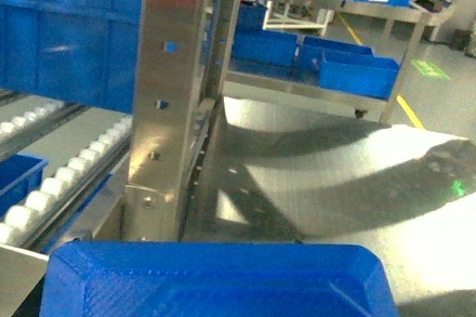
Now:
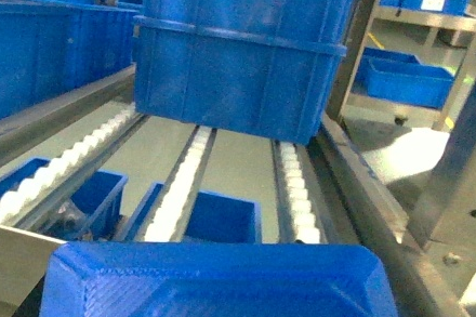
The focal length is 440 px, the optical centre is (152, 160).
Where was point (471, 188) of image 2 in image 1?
[141, 131]
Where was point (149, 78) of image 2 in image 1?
[3, 53]
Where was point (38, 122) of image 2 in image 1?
out of view
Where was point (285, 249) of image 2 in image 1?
on the gripper
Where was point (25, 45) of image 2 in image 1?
out of view
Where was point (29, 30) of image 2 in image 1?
out of view
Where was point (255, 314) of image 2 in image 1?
on the gripper
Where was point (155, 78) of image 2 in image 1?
[9, 53]
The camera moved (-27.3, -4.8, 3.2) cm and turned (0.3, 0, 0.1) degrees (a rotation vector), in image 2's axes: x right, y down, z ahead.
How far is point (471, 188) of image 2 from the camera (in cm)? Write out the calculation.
Same point in image 1: (141, 131)
Lens distortion: small
Without the rotation = (141, 131) rotated by (-0.3, 0, -0.1) degrees = (141, 133)
Shift in x = 141 - 471 = -330 px
Pixels from centre = 141 - 152 = -11 px
Depth = (focal length * move right - pixels from centre * move ahead) / shift = (440 * (-27.3) - (-11) * 3.2) / (-330) = (-12012 - (-35.2)) / (-330) = -11976.8 / (-330) = 36.3 cm
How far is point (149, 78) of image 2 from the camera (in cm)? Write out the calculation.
Same point in image 1: (3, 53)
Lens distortion: small
Without the rotation = (3, 53) rotated by (-0.3, 0, -0.1) degrees = (3, 56)
Shift in x = 3 - 149 = -146 px
Pixels from centre = 3 - 152 = -149 px
Depth = (focal length * move right - pixels from centre * move ahead) / shift = (440 * (-27.3) - (-149) * 3.2) / (-146) = (-12012 - (-476.8)) / (-146) = -11535.2 / (-146) = 79.0 cm
